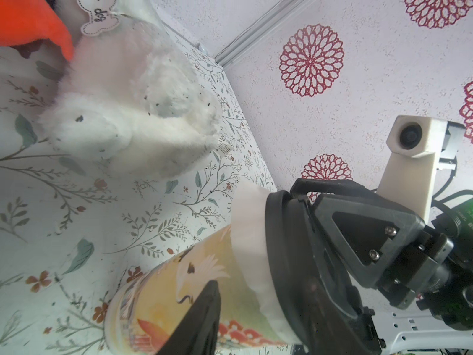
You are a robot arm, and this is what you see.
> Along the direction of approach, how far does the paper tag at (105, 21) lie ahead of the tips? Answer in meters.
0.167 meters.
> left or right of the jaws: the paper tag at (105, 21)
Left.
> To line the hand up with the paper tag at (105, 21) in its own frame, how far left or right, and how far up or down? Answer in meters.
0.151 meters to the left and 0.126 meters up.
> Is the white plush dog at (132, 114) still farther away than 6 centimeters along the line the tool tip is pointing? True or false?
True.
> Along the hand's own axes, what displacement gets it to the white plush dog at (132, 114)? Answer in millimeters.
114 millimeters to the left, 55 millimeters up and 113 millimeters forward.
